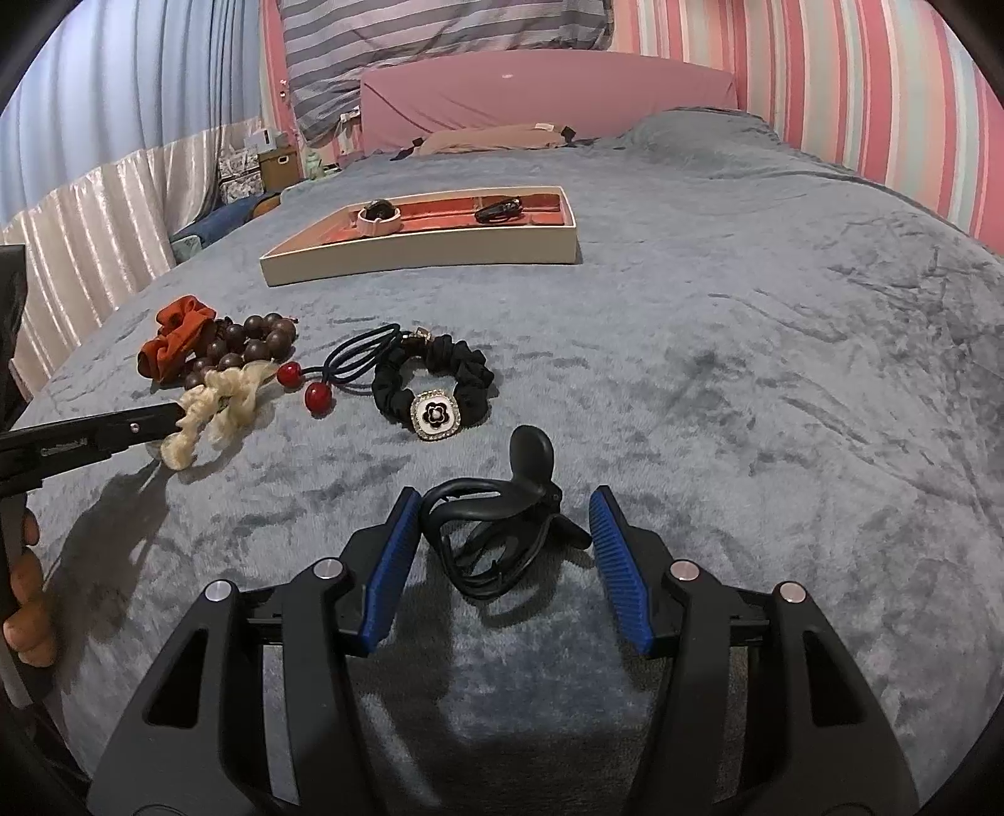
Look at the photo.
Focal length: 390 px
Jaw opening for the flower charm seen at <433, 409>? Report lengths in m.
Around 0.023 meters.
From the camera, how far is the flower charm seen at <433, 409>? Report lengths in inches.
Around 7.1 inches.
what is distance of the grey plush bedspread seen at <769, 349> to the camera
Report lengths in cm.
Around 21.7 centimeters.
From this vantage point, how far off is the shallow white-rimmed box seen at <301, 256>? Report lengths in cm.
Around 34.0 centimeters.
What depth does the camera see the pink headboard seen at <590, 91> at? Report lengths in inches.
Around 56.4 inches.
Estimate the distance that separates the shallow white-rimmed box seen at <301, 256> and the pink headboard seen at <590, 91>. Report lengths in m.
Around 1.863 meters.
